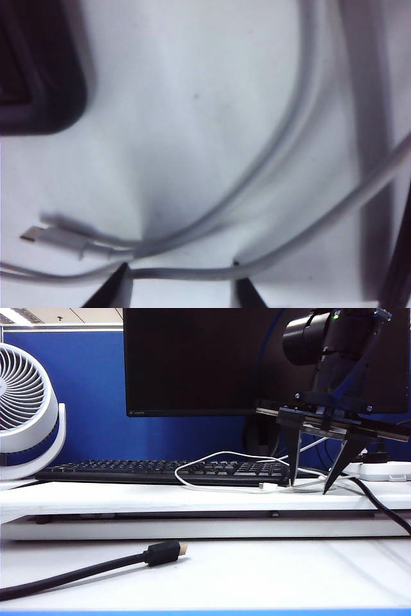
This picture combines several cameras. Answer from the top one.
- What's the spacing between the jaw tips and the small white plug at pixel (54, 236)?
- Around 5 centimetres.
